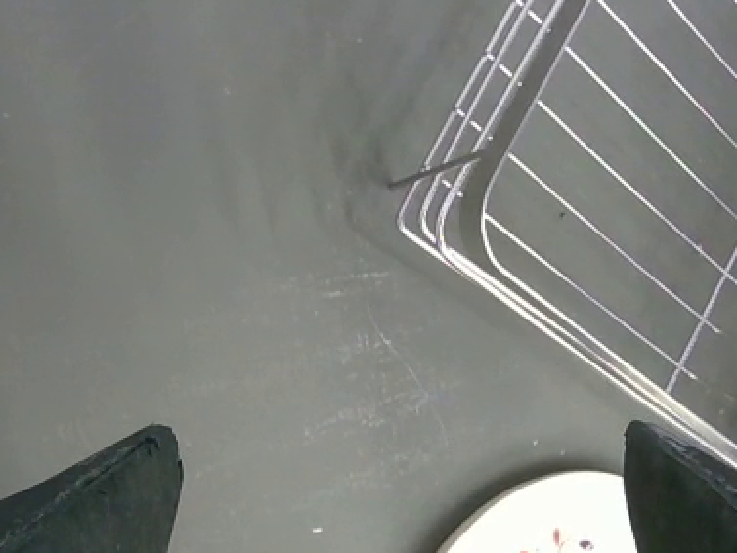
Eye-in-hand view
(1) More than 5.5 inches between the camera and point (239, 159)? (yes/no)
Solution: Yes.
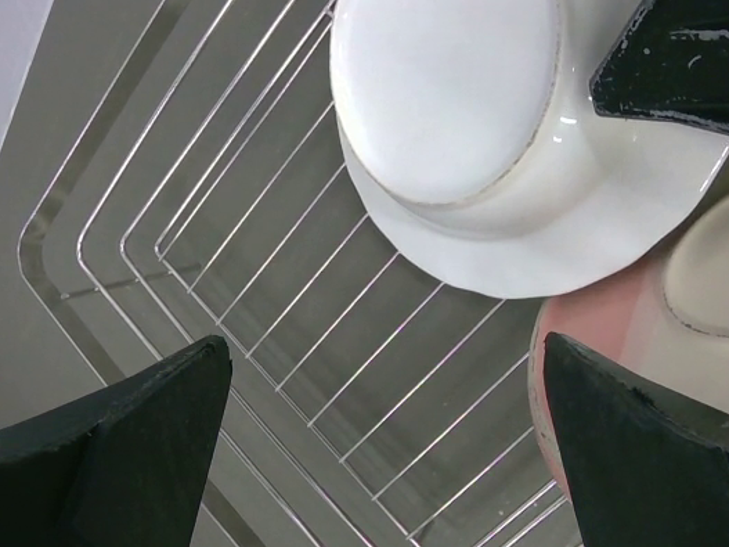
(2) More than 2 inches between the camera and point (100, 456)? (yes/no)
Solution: Yes.
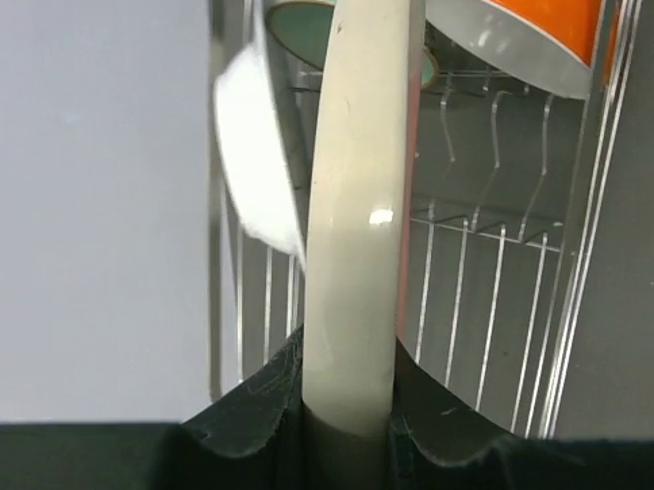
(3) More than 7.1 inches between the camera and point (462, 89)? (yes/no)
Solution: Yes.
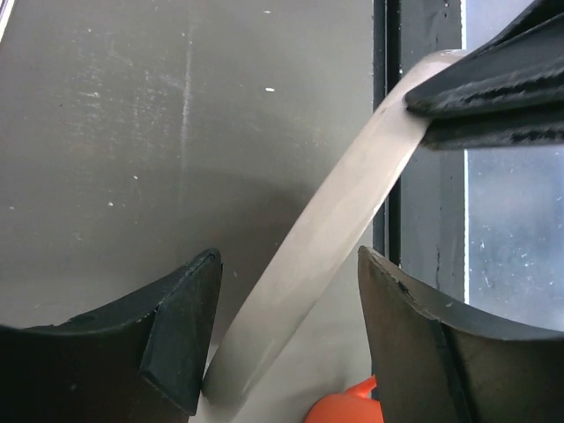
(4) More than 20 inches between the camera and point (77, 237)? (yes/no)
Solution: No.
